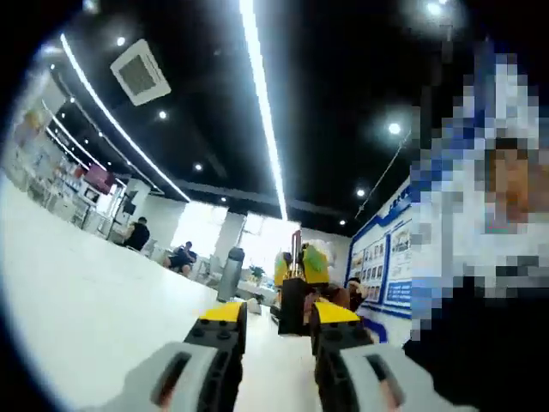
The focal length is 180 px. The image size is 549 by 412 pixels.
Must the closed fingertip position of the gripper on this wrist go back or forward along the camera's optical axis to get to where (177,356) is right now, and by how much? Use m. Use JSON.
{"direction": "back", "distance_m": 0.079}

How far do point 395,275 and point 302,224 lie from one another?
3321 mm

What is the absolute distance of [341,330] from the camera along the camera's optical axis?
0.070 metres

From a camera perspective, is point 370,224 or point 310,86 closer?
point 310,86

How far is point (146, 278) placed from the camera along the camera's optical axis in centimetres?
48.8

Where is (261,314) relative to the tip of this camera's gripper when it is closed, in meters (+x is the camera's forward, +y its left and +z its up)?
(0.486, 0.059, -0.315)

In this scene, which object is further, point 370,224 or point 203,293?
point 370,224

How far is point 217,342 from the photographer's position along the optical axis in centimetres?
6.1

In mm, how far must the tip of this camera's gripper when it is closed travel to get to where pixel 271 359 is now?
238

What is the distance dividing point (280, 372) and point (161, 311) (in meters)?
0.274

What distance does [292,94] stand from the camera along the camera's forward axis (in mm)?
1796

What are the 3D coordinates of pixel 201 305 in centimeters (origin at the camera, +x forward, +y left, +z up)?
(46.9, 23.3, -26.9)

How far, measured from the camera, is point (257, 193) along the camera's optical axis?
427.2 cm

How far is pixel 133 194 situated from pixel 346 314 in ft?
12.896

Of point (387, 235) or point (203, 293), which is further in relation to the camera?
point (387, 235)

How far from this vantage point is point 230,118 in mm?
2348

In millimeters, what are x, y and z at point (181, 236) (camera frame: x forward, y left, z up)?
(4883, 2896, -572)

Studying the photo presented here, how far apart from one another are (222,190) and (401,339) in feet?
15.127

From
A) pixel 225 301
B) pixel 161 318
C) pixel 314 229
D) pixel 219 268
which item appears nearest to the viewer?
pixel 161 318

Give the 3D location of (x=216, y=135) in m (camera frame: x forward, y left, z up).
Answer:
(2.728, 1.038, 1.397)

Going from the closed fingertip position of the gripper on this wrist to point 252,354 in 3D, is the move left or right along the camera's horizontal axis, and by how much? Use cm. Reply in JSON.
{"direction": "left", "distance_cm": 4.3}

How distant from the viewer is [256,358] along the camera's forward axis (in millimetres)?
240

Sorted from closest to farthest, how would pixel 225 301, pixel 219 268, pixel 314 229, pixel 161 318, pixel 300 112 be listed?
pixel 161 318
pixel 225 301
pixel 300 112
pixel 219 268
pixel 314 229

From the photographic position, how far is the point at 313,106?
189.0 centimetres

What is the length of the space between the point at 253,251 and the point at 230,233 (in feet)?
2.852

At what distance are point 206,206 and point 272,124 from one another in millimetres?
4061

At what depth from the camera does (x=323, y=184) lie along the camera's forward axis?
327.6cm
